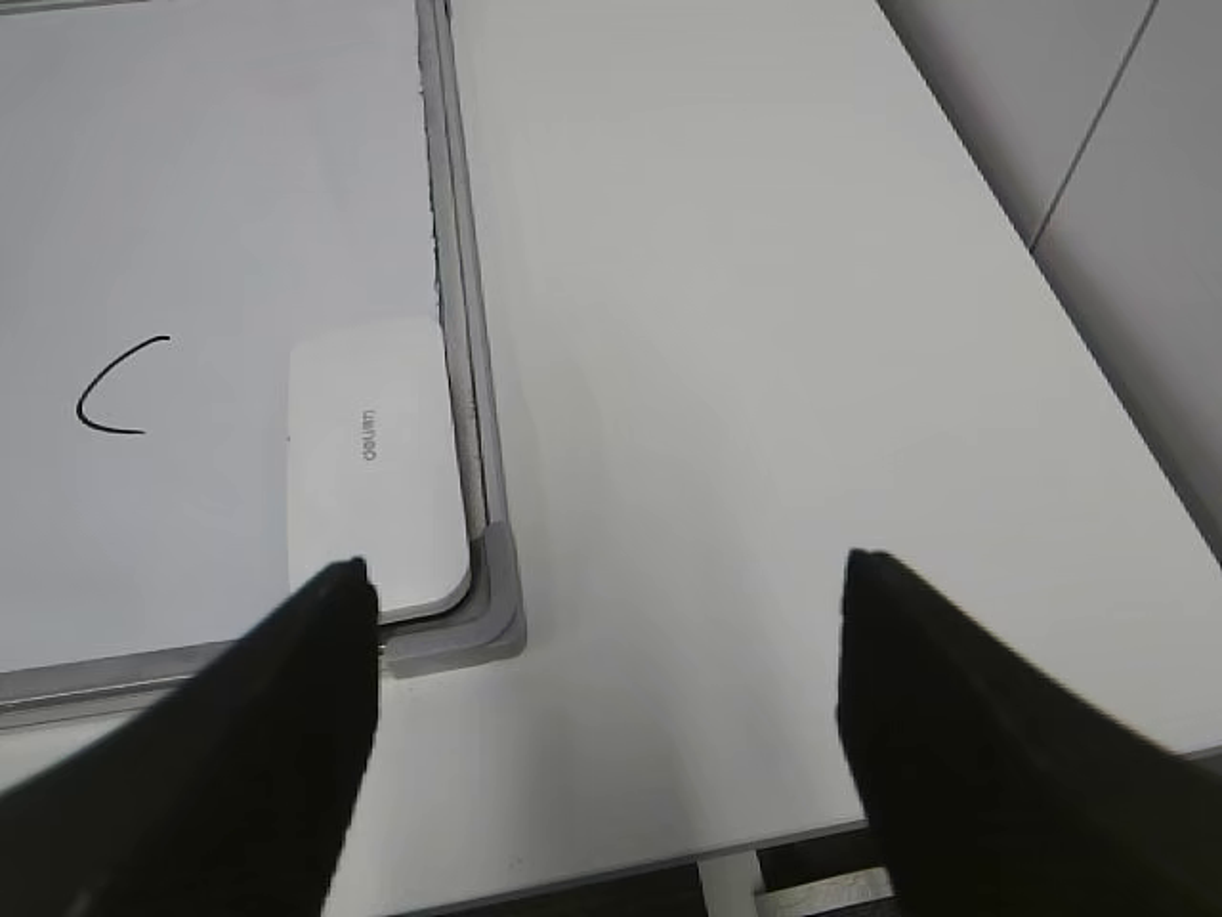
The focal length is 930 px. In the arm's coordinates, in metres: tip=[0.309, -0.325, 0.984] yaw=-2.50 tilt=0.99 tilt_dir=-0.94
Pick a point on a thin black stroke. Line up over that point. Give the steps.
Thin black stroke: at (155, 339)
Spot straight below the gripper: (588, 859)
Error right in the image ~ -0.190 m
Error up in the image ~ 0.214 m
Image right, in the arm's axes = (cos(yaw), sin(yaw)) = (cos(-2.50), sin(-2.50)) = (-0.801, -0.598)
Image up, in the arm's axes = (-sin(yaw), cos(yaw)) = (0.598, -0.801)
Move = error right * image right + error up * image up = -0.190 * (-0.801, -0.598) + 0.214 * (0.598, -0.801) = (0.280, -0.058) m
New position = tip + move = (0.309, -0.325) + (0.280, -0.058) = (0.589, -0.383) m
Distance to move = sqrt(0.280**2 + (-0.058)**2) = 0.286 m
Lined up to begin with (within 0.02 m)? 0.286 >= 0.02, so no
